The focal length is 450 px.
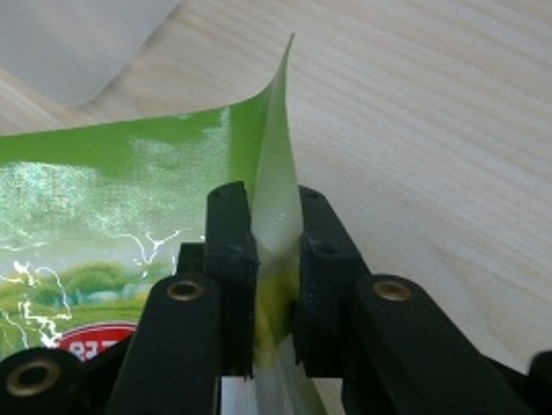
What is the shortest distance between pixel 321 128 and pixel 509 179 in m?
0.081

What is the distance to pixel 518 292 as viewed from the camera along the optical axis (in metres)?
0.186

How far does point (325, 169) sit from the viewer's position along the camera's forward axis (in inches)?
8.02

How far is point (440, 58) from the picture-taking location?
0.216 m

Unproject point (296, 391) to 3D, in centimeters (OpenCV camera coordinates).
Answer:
(0.3, 3.3, 8.3)

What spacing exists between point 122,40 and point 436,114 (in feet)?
0.487

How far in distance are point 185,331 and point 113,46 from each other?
178 mm

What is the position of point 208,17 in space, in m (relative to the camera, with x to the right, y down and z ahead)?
(-0.036, -0.101, 0.231)

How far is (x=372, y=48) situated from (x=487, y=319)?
130 millimetres

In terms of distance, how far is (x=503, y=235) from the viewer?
0.192 m

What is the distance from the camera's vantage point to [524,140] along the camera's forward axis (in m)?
0.202

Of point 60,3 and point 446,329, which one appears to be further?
point 60,3

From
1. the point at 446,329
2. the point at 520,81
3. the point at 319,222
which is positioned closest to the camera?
the point at 446,329

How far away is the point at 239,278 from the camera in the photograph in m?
0.076

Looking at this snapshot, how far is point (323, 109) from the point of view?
21.2 centimetres

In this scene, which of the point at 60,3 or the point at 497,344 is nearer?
the point at 60,3

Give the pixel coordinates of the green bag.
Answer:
[56, 216]

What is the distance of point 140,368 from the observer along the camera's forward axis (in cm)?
5.4

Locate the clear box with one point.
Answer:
(44,9)
